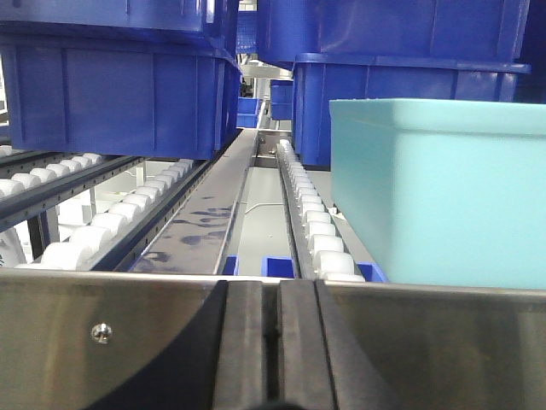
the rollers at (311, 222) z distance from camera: 37cm.
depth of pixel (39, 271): 19cm.
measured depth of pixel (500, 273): 22cm.
